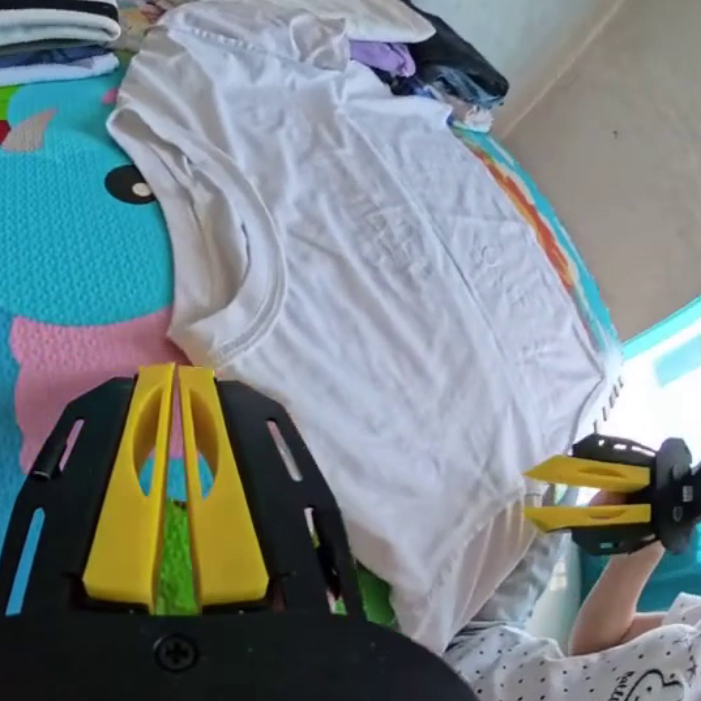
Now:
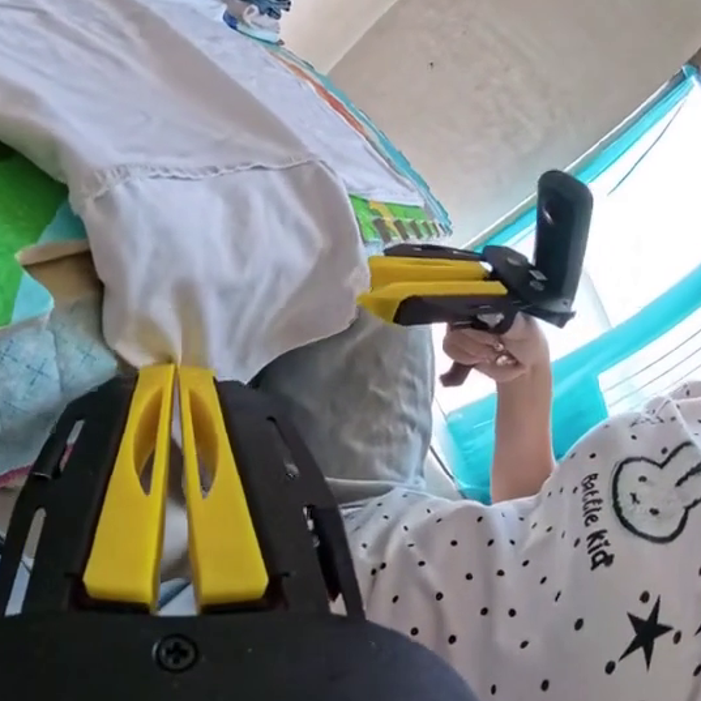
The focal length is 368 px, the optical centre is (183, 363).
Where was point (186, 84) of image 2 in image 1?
[471, 385]
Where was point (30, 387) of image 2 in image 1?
hidden
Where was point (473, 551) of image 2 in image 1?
out of view
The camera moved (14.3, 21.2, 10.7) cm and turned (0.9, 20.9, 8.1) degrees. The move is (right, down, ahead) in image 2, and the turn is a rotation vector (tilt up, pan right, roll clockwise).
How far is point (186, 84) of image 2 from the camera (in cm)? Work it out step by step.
Same point in image 1: (471, 385)
Lens distortion: too large to triangulate
Depth ≈ 23.9 cm
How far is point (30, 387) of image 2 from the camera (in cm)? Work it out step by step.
Same point in image 1: hidden, so can't triangulate
Depth ≈ 13.9 cm
